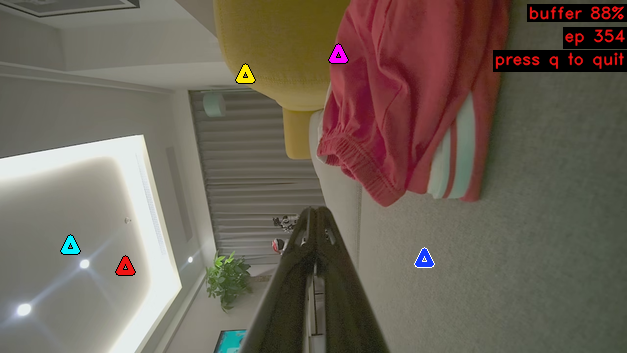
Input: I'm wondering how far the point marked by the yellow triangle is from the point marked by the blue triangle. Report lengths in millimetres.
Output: 525 millimetres.
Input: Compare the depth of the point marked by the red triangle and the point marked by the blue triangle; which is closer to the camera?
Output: The point marked by the blue triangle.
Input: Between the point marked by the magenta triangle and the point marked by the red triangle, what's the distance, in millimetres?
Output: 3220 millimetres.
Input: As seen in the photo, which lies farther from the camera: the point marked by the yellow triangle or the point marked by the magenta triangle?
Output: The point marked by the yellow triangle.
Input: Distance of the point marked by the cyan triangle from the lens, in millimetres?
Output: 1915 millimetres.
